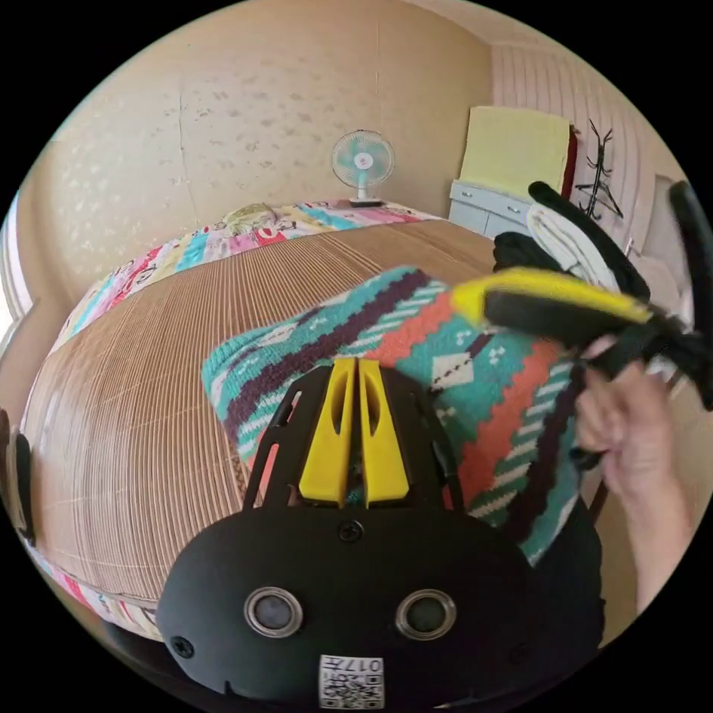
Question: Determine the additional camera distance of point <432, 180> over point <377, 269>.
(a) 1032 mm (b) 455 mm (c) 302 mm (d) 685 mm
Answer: a

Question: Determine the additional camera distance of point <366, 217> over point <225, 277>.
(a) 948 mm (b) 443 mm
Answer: b

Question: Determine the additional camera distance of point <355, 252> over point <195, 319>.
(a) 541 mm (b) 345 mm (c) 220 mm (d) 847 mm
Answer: c

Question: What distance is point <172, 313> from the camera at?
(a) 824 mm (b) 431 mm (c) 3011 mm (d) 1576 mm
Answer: b

